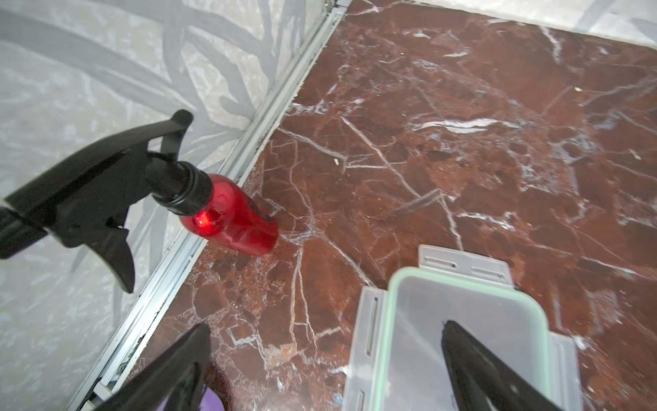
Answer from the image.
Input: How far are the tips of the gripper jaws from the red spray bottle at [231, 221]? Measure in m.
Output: About 0.119 meters.
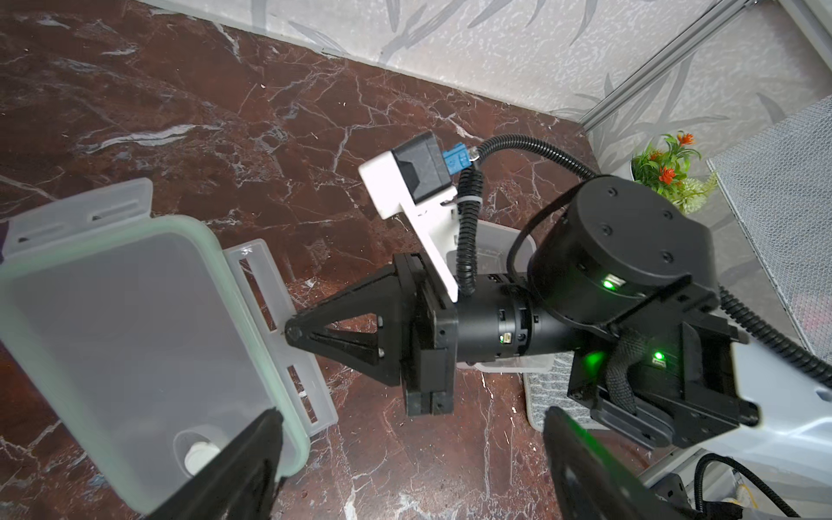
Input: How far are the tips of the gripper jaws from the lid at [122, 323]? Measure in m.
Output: About 0.169 meters.
